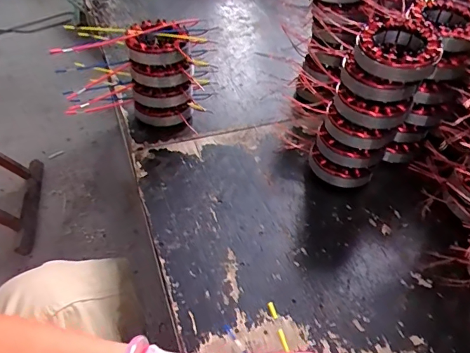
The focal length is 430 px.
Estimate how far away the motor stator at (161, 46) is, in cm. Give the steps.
Edges: (125, 42), (188, 42)
Real size ≈ 8.8 cm
Apparent size = 188 − 125 = 63 px
Distance from the camera = focal length × real size ÷ apparent size = 430 × 8.8 ÷ 63 = 60.1 cm
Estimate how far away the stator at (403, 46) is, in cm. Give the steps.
Edges: (353, 50), (442, 50)
Real size ≈ 9.8 cm
Apparent size = 442 − 353 = 89 px
Distance from the camera = focal length × real size ÷ apparent size = 430 × 9.8 ÷ 89 = 47.3 cm
